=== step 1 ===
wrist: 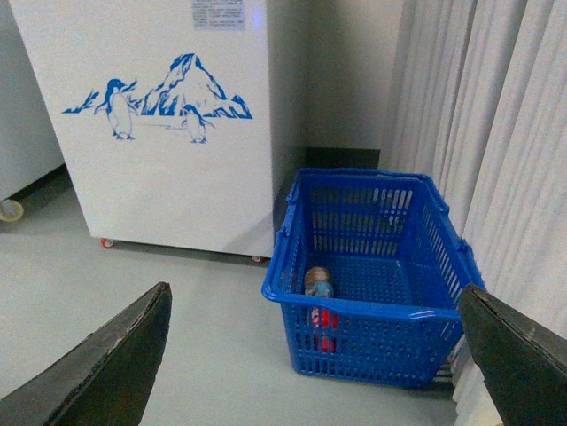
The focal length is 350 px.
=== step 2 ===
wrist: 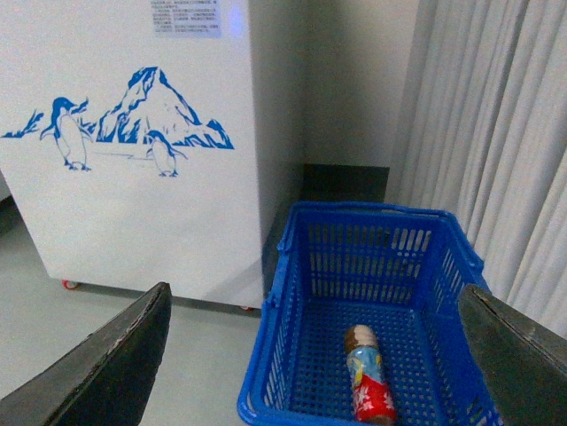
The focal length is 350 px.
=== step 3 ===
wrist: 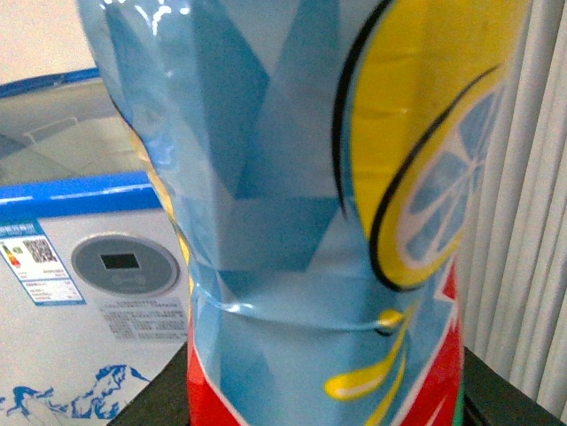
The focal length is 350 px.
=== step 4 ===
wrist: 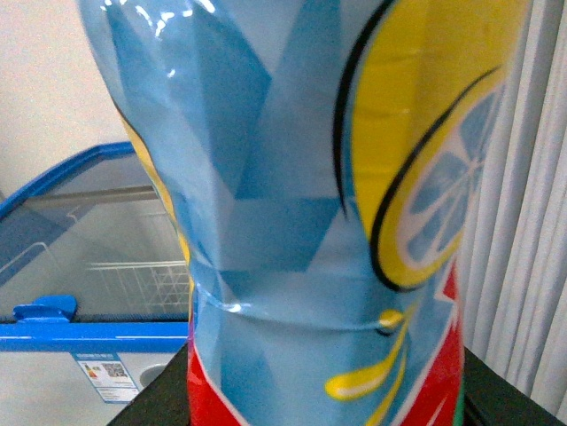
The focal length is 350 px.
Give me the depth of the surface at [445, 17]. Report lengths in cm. roughly 4.9 centimetres
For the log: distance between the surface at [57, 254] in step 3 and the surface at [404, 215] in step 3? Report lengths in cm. roughly 29.6 centimetres
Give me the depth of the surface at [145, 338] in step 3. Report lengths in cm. roughly 32.2 centimetres
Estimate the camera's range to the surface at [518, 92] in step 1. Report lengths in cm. roughly 43.3 centimetres
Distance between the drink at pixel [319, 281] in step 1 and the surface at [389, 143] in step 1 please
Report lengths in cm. roughly 52.2 centimetres
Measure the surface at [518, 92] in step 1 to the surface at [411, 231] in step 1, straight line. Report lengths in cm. roughly 43.2 centimetres
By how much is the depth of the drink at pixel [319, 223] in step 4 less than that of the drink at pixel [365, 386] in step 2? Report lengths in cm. 51.8 centimetres
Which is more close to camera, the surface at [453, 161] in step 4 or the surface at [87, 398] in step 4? the surface at [453, 161] in step 4
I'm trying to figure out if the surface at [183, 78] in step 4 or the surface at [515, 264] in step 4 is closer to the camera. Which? the surface at [183, 78] in step 4
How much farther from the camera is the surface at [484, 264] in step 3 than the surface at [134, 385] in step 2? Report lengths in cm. 45.6 centimetres
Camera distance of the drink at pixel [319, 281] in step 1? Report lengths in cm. roughly 77.5 centimetres
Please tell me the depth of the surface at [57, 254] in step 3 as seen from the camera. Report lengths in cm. roughly 27.6 centimetres
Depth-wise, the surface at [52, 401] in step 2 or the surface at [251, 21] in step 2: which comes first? the surface at [52, 401] in step 2
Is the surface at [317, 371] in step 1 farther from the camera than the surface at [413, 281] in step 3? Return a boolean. true
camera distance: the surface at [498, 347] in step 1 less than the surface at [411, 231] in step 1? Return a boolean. true
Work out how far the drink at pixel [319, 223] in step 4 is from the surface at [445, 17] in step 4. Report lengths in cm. roughly 3.4 centimetres
